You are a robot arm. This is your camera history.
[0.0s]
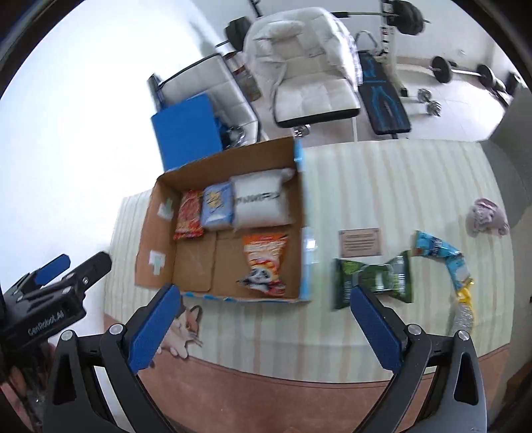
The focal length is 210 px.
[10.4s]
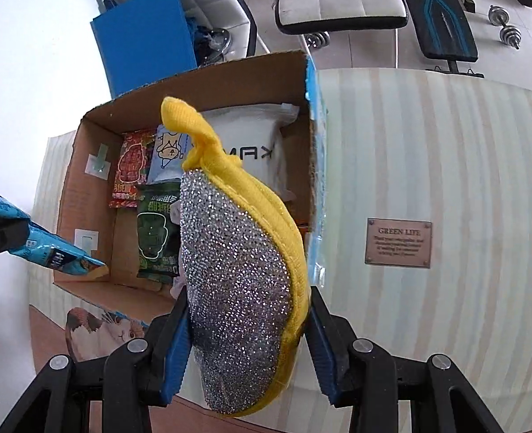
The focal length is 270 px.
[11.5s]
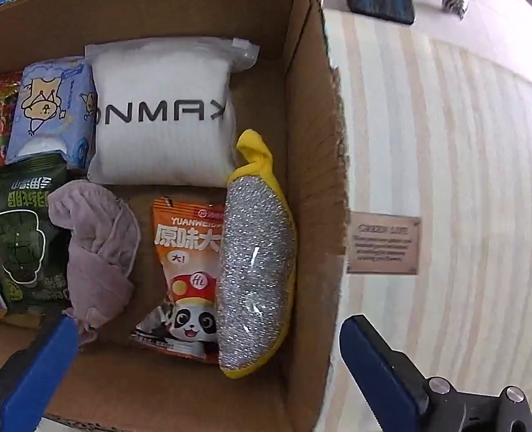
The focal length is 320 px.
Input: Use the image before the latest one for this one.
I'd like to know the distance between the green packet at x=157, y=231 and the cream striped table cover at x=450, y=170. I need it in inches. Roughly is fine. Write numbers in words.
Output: thirteen inches
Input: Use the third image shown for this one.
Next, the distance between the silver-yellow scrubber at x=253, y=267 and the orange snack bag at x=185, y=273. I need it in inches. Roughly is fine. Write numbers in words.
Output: two inches
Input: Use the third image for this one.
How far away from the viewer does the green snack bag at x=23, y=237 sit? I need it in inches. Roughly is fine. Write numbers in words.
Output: six inches
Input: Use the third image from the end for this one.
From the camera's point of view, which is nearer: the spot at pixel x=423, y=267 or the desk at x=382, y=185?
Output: the spot at pixel x=423, y=267
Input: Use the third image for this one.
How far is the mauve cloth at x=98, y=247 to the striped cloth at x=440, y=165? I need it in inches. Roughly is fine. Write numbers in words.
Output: eleven inches
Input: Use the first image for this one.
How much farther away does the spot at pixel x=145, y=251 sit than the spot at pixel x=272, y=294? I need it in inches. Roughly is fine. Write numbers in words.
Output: two inches
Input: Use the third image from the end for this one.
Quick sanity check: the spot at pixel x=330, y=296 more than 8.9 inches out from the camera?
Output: yes
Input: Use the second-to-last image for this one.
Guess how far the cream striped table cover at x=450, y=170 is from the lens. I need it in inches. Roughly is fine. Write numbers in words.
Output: nine inches
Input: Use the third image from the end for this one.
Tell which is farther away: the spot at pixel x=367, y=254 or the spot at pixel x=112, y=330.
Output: the spot at pixel x=367, y=254
